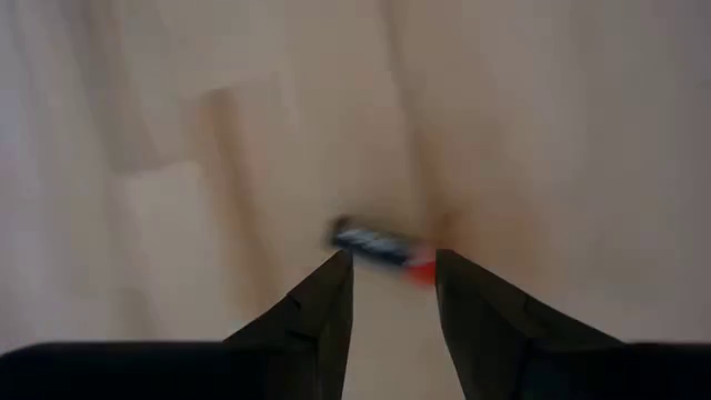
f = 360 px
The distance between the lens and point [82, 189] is 168 mm.
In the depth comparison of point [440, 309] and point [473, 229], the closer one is point [440, 309].
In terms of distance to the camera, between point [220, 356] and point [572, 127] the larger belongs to point [572, 127].
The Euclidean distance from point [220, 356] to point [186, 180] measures 142 mm.
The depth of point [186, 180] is 159 mm.
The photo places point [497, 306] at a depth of 69 mm.
